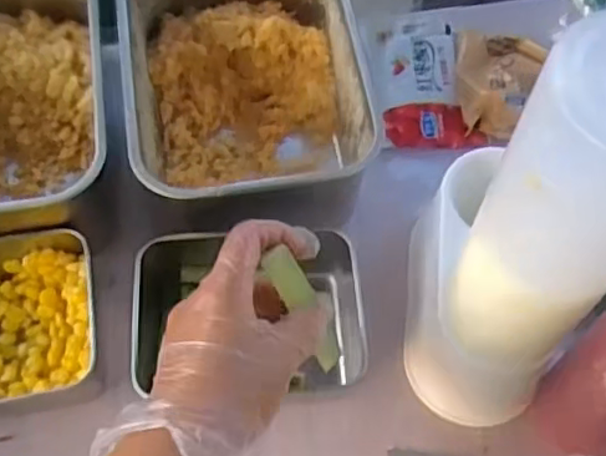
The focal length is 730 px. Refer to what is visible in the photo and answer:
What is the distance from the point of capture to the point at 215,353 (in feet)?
1.06

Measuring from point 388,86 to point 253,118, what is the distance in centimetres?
10.8

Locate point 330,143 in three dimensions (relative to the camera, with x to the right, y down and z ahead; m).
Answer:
(0.021, -0.064, 0.562)

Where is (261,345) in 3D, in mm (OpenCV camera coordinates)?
(-19, 53, 328)

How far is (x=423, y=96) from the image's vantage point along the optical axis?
569 millimetres

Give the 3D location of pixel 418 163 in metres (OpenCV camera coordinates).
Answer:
(0.089, -0.049, 0.556)

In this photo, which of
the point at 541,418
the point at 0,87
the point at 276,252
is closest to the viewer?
the point at 276,252

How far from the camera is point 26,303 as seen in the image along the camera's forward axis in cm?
47.6

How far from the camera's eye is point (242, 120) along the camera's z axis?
571mm

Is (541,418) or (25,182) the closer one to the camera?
(541,418)

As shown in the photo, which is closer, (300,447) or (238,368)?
(238,368)

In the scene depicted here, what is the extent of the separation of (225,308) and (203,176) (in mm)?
203

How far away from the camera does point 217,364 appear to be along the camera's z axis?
0.32 meters

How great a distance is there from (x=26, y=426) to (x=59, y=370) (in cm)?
4.1

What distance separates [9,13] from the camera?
1.840 feet

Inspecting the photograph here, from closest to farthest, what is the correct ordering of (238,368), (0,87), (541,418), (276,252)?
(238,368), (276,252), (541,418), (0,87)

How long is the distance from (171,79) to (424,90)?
0.640 feet

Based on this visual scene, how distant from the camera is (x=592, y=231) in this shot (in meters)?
0.28

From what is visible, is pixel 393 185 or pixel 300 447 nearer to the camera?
pixel 300 447

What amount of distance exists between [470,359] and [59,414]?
254 mm

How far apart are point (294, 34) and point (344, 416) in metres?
0.28

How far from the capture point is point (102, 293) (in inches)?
19.66

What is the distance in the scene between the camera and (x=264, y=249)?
1.236 ft
